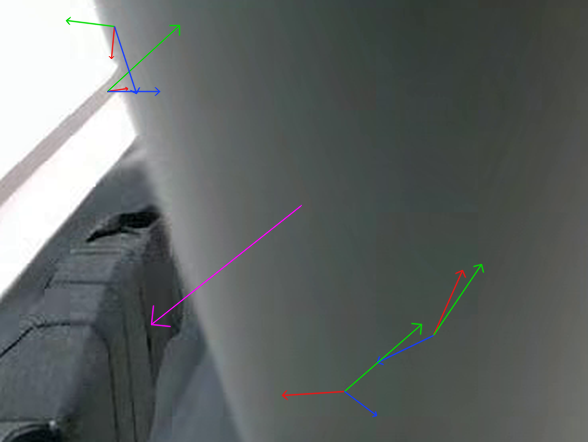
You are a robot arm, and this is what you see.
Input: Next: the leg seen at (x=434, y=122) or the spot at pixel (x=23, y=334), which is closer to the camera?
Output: The leg seen at (x=434, y=122)
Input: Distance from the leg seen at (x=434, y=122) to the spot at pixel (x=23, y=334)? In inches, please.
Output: 1.9 in
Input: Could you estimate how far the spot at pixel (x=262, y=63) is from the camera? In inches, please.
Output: 1.9 in
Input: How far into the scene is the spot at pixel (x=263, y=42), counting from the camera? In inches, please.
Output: 1.8 in
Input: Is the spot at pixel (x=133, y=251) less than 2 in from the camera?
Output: No
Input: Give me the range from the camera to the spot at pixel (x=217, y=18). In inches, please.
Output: 1.9 in
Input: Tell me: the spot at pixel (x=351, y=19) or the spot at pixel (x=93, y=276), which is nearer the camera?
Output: The spot at pixel (x=351, y=19)
